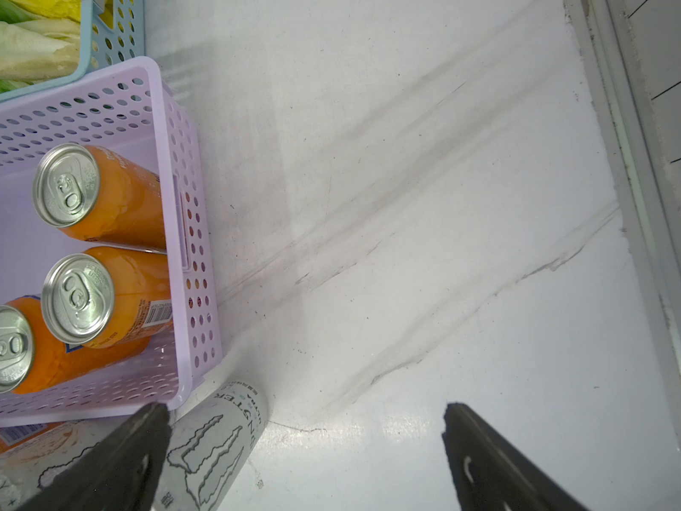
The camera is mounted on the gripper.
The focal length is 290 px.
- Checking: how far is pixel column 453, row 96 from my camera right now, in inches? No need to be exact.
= 11
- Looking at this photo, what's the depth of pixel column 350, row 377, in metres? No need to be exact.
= 0.26
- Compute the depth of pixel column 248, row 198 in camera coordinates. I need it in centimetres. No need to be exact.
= 28
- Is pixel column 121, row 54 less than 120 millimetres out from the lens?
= No.
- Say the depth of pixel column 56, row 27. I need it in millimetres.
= 237
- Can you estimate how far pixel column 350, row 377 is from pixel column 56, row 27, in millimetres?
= 408
